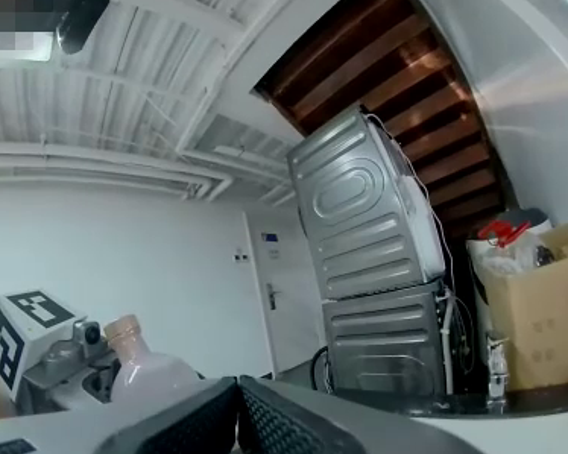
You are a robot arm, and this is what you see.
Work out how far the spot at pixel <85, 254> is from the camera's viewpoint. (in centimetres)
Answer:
147.2
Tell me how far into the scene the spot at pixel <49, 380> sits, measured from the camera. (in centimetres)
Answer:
9.4
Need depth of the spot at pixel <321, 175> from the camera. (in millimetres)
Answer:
1145
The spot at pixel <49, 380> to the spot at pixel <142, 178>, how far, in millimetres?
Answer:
2322
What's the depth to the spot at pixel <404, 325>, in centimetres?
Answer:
82.4
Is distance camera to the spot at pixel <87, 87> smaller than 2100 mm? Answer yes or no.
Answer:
Yes.
